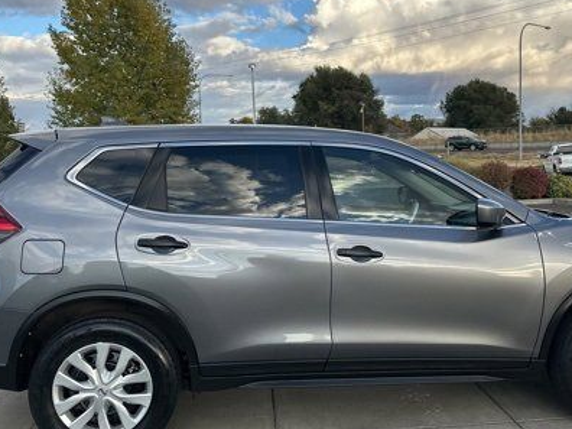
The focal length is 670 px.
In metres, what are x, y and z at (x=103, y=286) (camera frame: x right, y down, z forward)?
(-0.93, 0.37, 3.50)

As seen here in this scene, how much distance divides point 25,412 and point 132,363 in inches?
46.0

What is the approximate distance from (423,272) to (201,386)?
1.34m

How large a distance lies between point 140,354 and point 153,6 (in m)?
23.5

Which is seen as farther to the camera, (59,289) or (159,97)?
(159,97)

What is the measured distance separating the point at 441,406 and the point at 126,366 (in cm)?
194

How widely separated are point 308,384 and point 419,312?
0.71 m

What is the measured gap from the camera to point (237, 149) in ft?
12.4

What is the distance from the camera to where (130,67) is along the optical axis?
2350cm

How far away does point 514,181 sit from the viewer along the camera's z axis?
18.3 meters

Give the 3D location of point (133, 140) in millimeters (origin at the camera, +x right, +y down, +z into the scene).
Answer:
(-843, -411, 3771)

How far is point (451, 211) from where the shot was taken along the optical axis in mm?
3752

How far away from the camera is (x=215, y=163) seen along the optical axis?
3.75 metres

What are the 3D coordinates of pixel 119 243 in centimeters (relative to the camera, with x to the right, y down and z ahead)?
(-86, 15, 352)

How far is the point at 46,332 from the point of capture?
143 inches

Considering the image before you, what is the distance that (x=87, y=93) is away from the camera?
22.9 metres

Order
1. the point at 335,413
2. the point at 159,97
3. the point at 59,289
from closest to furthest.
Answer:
the point at 59,289, the point at 335,413, the point at 159,97

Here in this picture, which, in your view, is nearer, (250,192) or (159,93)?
(250,192)

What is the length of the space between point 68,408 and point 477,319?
2.22 meters

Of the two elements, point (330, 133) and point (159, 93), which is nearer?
point (330, 133)

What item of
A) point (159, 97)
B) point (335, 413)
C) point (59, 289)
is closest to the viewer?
point (59, 289)

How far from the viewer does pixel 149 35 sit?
2360 centimetres

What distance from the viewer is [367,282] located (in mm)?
3573
